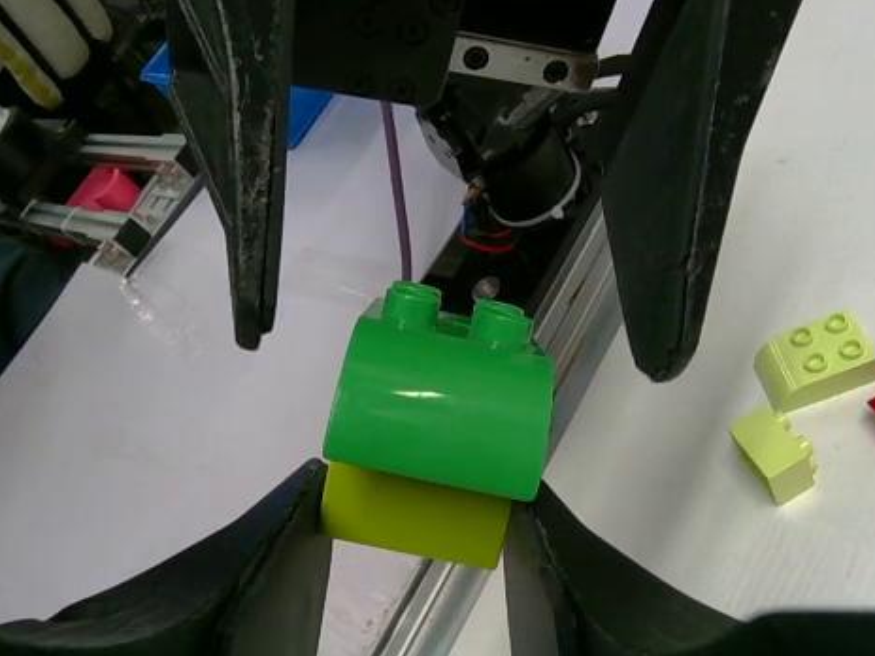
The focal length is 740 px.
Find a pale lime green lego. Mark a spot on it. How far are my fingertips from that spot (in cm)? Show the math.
Where the fingertips would meet: pixel (420, 479), depth ≈ 14.9 cm
Pale lime green lego: pixel (821, 359), depth ≈ 34.0 cm
Forward = object depth − fingertip depth = 34.0 − 14.9 = 19.1 cm
Right of the fingertips ≈ 17.7 cm
Down from the fingertips ≈ -3.4 cm
Total distance = √(forward² + right² + down²) = √(19.1² + 17.7² + (-3.4)²) = 26.3 cm
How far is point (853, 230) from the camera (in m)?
0.387
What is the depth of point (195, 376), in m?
0.615
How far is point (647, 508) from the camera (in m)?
0.366
